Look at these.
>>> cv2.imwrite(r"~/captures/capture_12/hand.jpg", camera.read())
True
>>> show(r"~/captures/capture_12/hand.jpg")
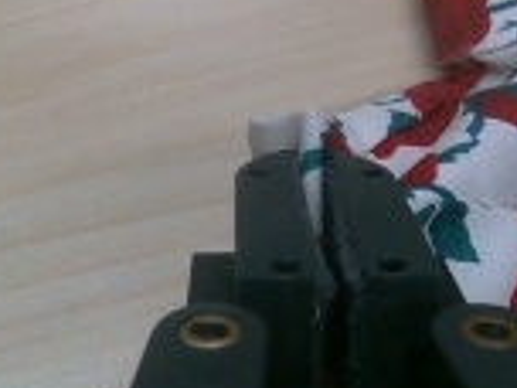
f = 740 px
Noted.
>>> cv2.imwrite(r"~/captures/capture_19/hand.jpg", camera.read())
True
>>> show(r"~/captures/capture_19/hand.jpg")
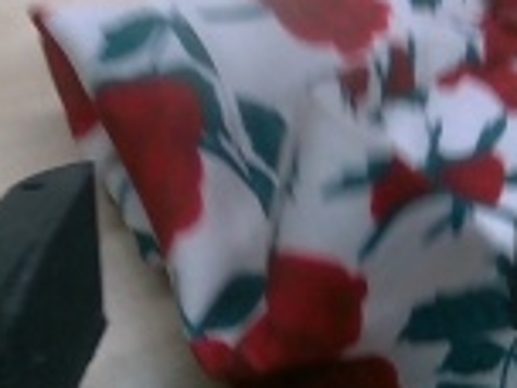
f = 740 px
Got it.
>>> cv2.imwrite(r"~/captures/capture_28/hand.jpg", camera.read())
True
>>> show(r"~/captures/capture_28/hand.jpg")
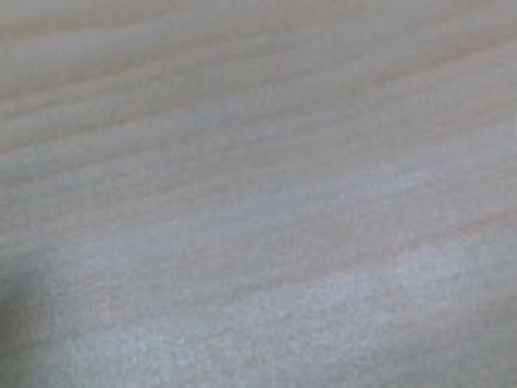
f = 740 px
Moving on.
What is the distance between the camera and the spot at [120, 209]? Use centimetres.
10.7 cm
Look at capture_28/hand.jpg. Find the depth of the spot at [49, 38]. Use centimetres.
12.1 cm
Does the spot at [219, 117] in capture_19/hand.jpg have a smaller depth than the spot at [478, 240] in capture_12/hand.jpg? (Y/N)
Y
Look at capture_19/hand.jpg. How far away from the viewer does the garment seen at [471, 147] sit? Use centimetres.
16.0 cm
